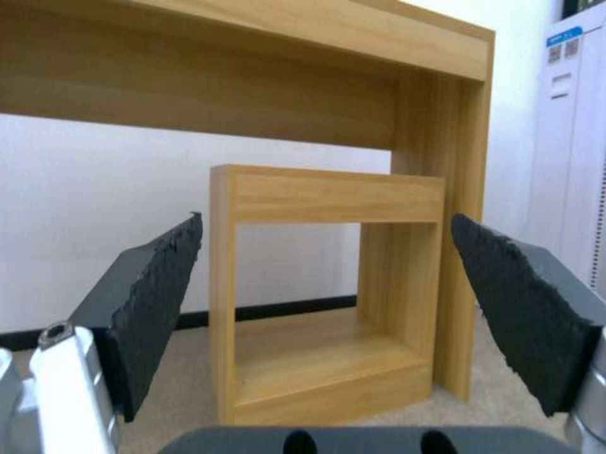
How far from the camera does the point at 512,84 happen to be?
1.466 metres

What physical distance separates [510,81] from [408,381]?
132.5 centimetres

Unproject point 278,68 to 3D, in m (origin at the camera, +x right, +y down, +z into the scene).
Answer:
(-0.073, -0.341, 0.874)

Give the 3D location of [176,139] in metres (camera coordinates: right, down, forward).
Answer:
(-0.446, -0.232, 1.067)

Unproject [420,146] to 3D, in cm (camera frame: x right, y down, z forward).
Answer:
(33.3, -17.4, 87.6)

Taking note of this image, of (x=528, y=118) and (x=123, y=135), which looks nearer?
(x=123, y=135)

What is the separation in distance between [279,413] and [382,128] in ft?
2.343

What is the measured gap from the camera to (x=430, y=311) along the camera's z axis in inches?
28.80

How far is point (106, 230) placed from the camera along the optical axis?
1021 millimetres

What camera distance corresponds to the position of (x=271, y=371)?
692 millimetres

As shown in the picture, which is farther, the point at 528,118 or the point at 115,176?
the point at 528,118

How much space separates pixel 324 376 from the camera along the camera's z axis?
2.250 ft

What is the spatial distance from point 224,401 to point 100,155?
775 mm

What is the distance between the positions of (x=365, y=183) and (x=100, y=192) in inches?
34.55

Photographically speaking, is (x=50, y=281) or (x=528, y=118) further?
(x=528, y=118)

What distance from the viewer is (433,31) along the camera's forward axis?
65.1cm

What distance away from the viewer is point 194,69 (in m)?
0.811

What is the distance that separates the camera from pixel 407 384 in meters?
0.716

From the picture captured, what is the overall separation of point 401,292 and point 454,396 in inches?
9.03

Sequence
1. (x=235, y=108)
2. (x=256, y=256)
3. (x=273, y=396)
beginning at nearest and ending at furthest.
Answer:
(x=273, y=396), (x=235, y=108), (x=256, y=256)

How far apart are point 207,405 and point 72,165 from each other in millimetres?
732

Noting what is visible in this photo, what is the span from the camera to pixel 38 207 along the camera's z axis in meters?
0.954

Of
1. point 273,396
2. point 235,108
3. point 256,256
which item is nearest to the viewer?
point 273,396
